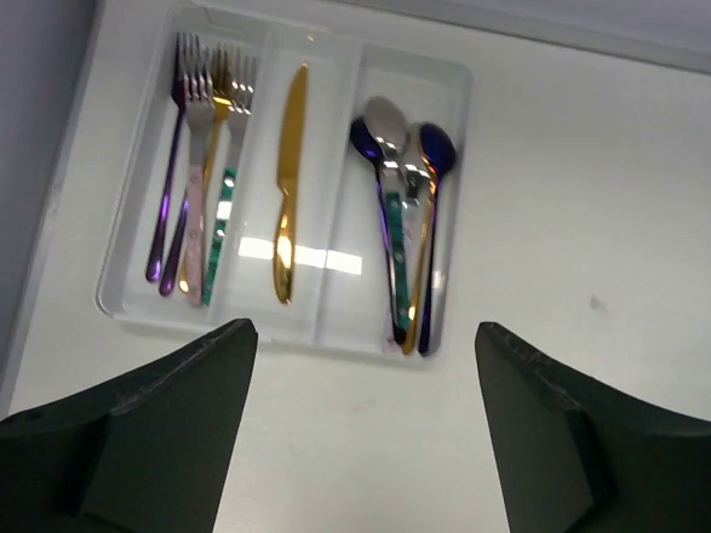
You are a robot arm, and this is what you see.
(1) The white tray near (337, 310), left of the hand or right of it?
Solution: Left
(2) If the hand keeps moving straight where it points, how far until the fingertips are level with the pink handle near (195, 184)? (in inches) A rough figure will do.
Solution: 9 inches
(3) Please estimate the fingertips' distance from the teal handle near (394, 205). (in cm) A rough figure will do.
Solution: 26 centimeters
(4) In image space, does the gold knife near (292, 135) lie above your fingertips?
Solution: Yes
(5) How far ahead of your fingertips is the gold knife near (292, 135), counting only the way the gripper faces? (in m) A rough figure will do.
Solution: 0.28 meters
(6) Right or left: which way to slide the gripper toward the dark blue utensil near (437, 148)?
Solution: Right
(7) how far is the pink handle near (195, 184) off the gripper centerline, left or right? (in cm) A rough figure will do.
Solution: 15 centimeters left
